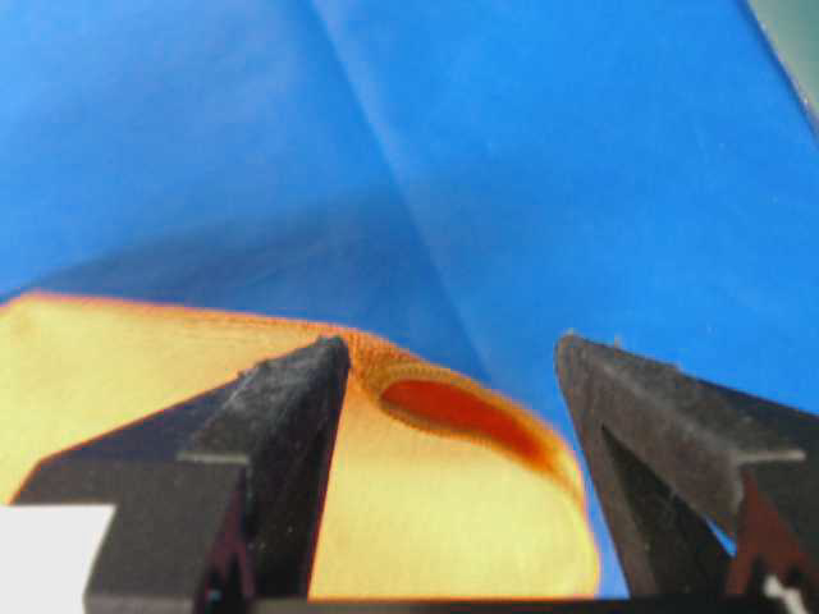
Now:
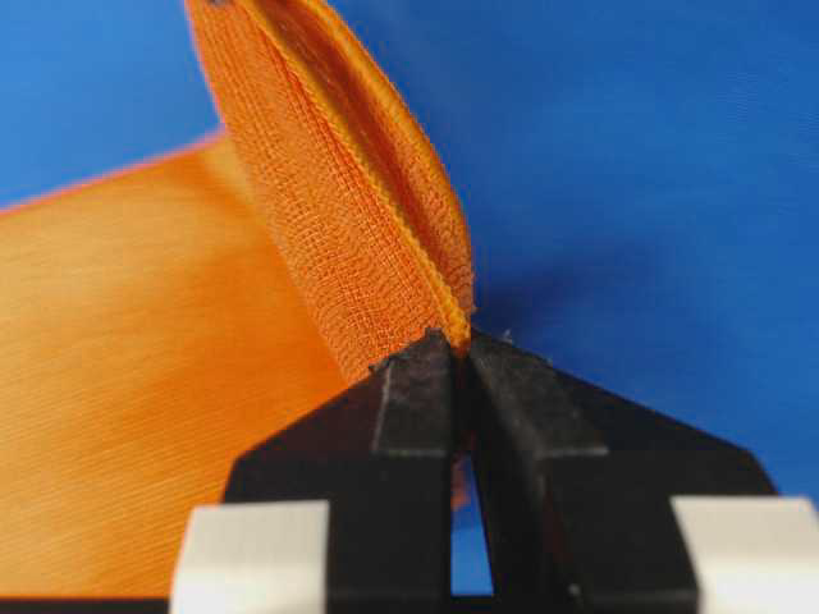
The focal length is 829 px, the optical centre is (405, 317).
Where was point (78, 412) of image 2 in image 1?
hidden
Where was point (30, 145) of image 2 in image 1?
[62, 236]
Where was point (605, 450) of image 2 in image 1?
on the gripper
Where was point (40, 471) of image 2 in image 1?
hidden
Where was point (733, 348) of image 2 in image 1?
hidden
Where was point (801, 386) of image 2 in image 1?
hidden
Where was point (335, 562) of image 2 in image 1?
on the gripper
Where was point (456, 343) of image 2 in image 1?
on the gripper
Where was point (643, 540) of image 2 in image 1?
on the gripper
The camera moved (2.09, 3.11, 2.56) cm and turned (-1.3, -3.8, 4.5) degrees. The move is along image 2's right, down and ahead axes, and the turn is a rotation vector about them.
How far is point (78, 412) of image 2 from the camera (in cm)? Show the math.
In image 1: hidden, so can't triangulate
Depth by eye ≈ 23.6 cm
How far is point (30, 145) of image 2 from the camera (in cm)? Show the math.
In image 1: (62, 236)
Lens distortion: small
Without the rotation = (62, 236) rotated by (1.3, 3.8, -4.5) degrees = (118, 244)
Shift in y = 244 - 145 = 99 px
Pixels from centre = 244 - 317 = -73 px
Depth = (focal length × move down - pixels from centre × move ahead) / shift = (829 × 3.11 - (-73) × 2.56) / 99 = (2578.19 - (-186.88)) / 99 = 2765.07 / 99 = 27.9 cm
